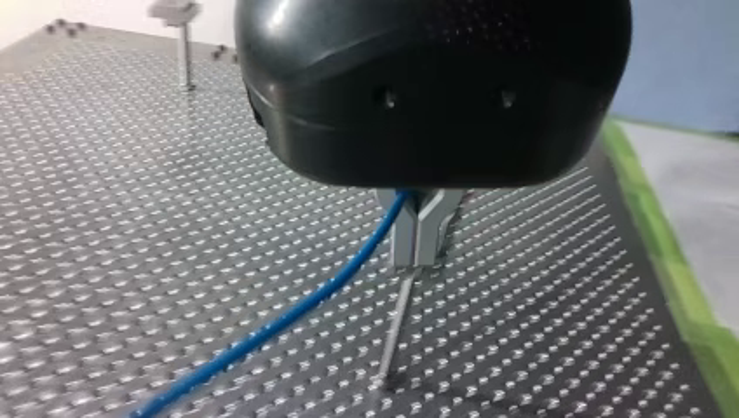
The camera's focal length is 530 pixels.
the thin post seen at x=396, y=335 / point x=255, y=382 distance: 10.1 cm
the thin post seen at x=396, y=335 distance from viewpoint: 34.1 cm
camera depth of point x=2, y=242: 42.2 cm
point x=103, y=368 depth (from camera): 34.8 cm
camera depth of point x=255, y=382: 35.5 cm
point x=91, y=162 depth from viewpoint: 52.6 cm
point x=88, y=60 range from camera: 71.0 cm
